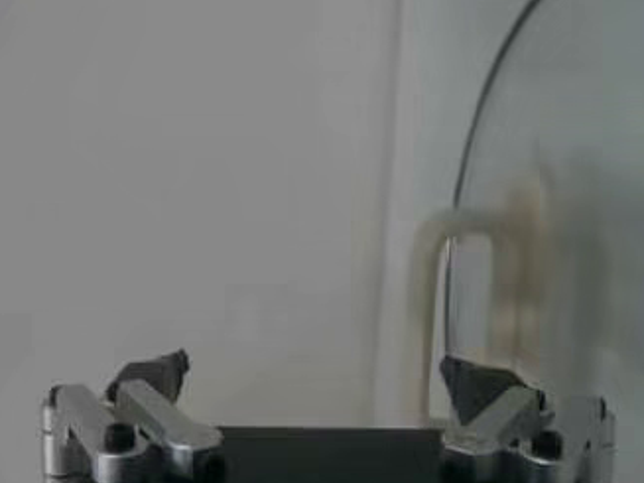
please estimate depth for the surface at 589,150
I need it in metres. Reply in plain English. Roughly 0.242 m.
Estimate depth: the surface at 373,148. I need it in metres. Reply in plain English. It's 0.548 m away.
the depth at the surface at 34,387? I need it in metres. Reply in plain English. It's 0.561 m away.
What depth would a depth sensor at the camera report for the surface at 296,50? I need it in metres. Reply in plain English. It's roughly 0.524 m from the lens.
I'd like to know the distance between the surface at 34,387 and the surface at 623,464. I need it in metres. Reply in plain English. 0.489 m or so.
